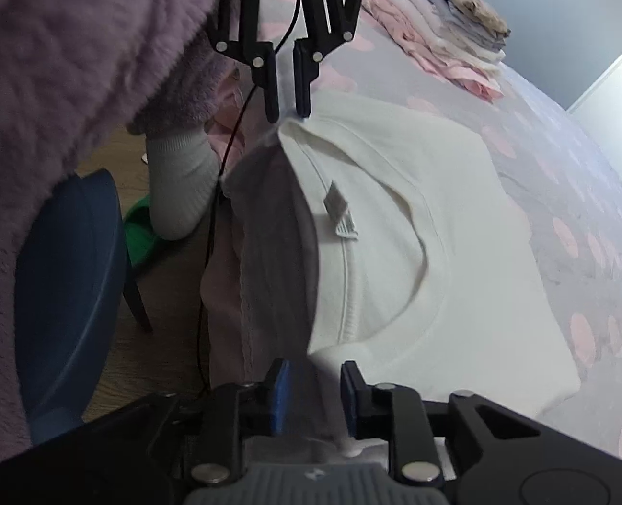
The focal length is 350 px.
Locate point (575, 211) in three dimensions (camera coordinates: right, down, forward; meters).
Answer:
(0.524, -0.094, 0.574)

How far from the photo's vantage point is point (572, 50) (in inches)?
67.90

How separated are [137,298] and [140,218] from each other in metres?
0.272

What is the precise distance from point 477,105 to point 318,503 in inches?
28.49

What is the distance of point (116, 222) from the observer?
0.785 feet

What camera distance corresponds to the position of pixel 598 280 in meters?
0.475

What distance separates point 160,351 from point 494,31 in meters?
0.895

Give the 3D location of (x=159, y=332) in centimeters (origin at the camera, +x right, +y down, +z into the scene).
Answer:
(-30.0, 15.4, 65.6)

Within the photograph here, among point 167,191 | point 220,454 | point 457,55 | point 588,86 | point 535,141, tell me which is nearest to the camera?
point 220,454

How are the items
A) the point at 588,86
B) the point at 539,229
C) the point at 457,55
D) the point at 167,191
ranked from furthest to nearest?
1. the point at 588,86
2. the point at 457,55
3. the point at 539,229
4. the point at 167,191

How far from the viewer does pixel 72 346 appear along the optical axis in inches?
7.09

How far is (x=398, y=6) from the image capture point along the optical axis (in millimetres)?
537

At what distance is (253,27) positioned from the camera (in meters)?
0.217

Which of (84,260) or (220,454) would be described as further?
(84,260)

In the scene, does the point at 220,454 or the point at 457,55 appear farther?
the point at 457,55

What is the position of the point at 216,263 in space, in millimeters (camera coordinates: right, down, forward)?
(-113, 13, 424)

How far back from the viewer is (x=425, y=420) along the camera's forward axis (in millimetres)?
74

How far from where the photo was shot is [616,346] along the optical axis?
0.402 m

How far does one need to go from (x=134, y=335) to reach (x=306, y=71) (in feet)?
1.949

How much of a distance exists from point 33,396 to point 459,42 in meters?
0.787

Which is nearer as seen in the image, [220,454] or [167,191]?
[220,454]

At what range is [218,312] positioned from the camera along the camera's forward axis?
1.265ft

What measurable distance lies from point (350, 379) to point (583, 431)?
0.371m
